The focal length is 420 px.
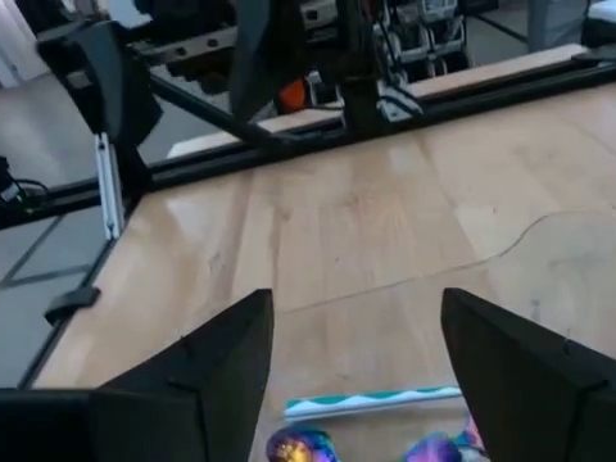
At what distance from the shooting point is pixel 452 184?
0.467 m

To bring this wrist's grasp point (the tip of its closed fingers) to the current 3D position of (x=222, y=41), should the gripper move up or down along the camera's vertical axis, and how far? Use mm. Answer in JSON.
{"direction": "up", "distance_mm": 131}

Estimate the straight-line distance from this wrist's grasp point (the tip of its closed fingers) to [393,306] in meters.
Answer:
0.250

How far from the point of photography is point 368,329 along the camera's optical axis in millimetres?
335

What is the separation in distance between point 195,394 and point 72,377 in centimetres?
39.2

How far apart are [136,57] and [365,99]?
0.388 m

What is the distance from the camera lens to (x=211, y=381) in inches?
2.46

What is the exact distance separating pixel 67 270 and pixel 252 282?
7.030 feet

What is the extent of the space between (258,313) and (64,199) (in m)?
0.707

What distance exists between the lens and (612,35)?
1.491 meters

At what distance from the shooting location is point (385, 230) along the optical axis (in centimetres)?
43.1

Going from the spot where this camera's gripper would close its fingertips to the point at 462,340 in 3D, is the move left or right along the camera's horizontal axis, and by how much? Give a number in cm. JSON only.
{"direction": "right", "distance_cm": 2.2}

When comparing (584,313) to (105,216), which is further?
(105,216)

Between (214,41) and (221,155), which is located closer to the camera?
(214,41)

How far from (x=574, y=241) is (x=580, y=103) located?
287mm

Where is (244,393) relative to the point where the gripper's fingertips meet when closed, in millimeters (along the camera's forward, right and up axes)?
(-29, -25, -12)

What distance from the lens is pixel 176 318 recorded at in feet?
1.332

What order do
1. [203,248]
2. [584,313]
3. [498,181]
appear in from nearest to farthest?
[584,313] < [498,181] < [203,248]

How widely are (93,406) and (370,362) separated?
11.62 inches

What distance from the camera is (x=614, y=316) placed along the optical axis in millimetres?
287

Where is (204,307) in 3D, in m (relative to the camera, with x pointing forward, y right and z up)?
(0.409, -0.101, -0.075)

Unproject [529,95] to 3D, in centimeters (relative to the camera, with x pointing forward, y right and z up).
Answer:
(57.2, 31.0, 19.0)

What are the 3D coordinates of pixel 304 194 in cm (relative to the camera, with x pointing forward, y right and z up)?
(53.3, -0.4, 4.7)

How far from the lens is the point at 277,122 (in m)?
0.735

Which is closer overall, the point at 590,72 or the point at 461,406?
the point at 461,406

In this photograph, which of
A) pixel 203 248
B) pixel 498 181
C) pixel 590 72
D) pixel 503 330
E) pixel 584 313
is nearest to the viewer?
pixel 503 330

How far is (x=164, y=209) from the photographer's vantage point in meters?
0.599
